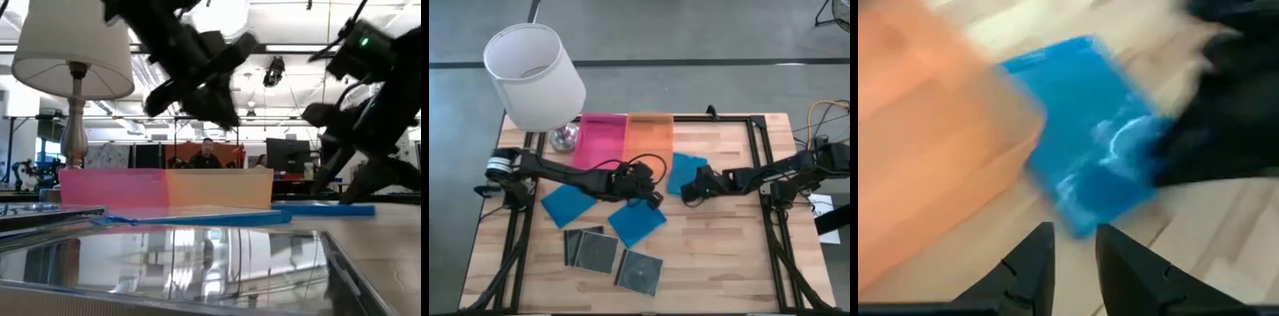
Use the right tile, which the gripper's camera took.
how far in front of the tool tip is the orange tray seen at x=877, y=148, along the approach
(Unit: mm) 161 millimetres
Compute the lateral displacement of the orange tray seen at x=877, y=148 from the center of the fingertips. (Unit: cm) left: 15 centimetres
